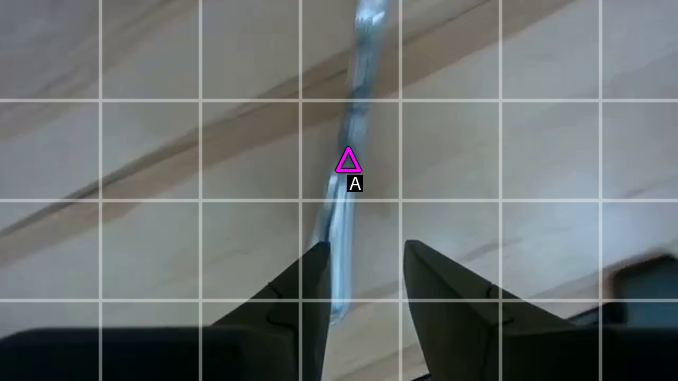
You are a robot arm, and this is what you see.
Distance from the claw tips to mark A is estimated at 3.1 cm.
